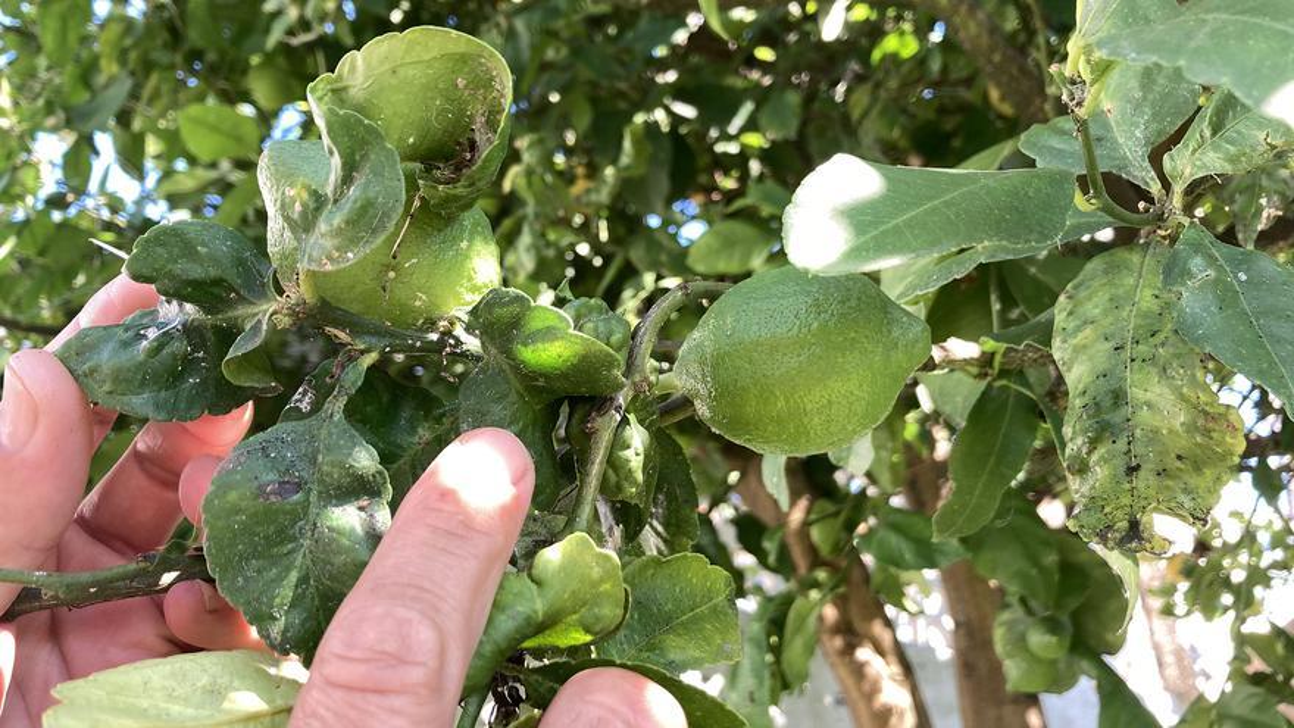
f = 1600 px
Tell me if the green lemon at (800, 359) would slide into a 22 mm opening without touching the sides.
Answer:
No.
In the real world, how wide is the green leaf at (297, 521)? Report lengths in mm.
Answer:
Roughly 38 mm.
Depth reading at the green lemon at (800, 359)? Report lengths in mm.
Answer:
Roughly 402 mm.
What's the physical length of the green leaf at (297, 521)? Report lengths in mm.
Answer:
Roughly 63 mm.
